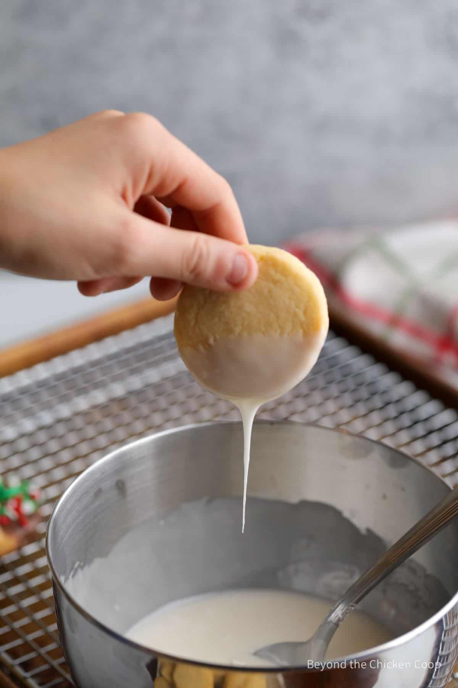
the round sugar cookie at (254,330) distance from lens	47 centimeters.
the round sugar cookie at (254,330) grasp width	6 centimeters.
